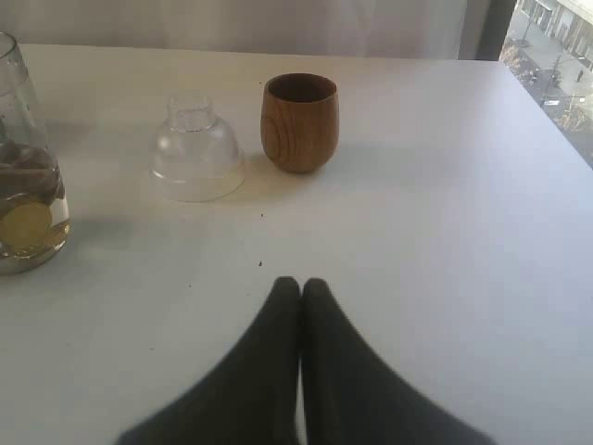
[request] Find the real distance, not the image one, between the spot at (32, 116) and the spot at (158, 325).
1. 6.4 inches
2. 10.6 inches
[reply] 1. 6.4 inches
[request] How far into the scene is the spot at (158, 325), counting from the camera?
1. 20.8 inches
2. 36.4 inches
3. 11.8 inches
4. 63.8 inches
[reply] 3. 11.8 inches
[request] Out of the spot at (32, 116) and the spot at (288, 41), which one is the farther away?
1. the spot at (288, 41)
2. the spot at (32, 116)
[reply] 1. the spot at (288, 41)
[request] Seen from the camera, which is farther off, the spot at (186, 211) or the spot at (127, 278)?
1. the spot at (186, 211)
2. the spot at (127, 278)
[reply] 1. the spot at (186, 211)
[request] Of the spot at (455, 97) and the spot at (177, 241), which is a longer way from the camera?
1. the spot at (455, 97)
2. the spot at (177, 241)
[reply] 1. the spot at (455, 97)
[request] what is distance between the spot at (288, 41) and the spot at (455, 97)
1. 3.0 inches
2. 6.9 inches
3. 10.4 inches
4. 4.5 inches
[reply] 3. 10.4 inches
